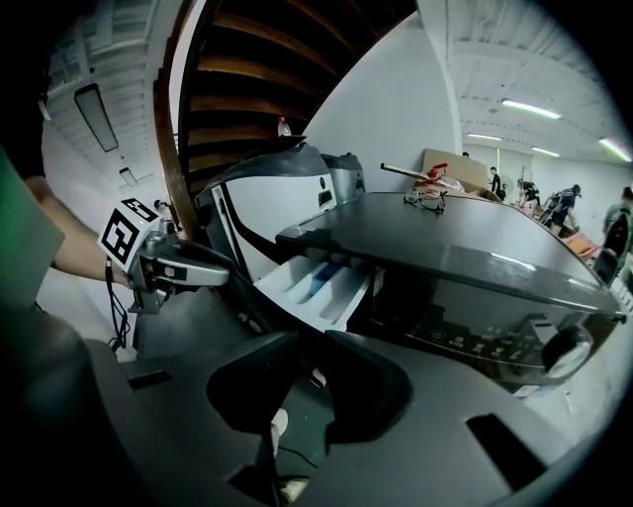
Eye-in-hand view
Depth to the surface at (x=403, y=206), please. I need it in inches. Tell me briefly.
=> Somewhere near 13.2 inches.
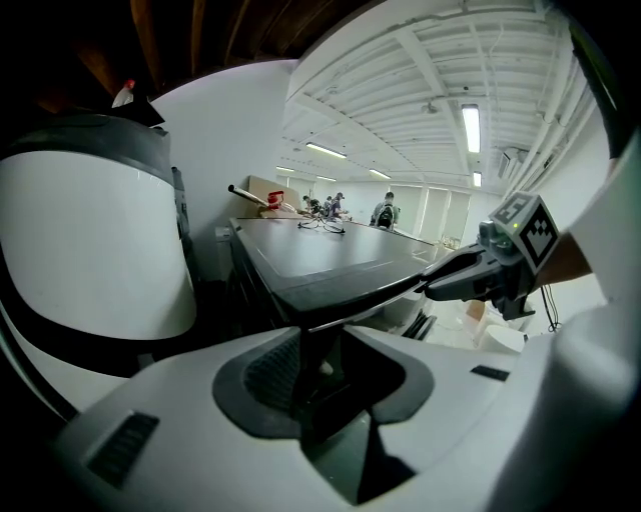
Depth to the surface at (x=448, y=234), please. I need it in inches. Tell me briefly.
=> Somewhere near 181.7 inches.
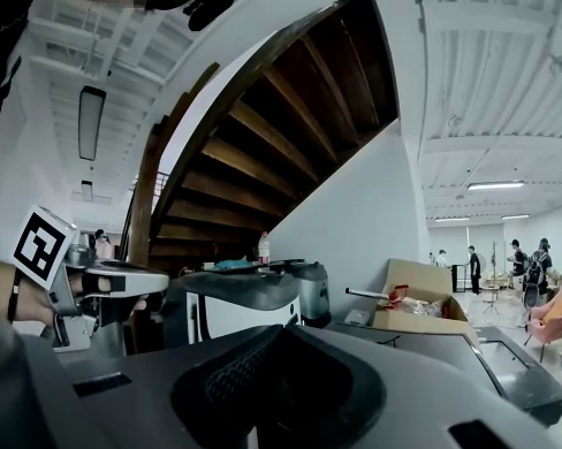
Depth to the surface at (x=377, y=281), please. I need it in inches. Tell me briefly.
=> Somewhere near 56.5 inches.
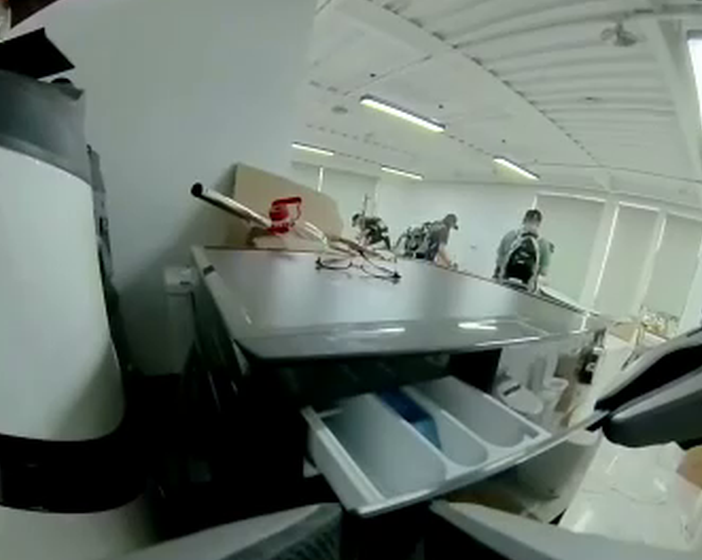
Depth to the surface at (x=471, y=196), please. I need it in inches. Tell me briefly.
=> Somewhere near 245.9 inches.
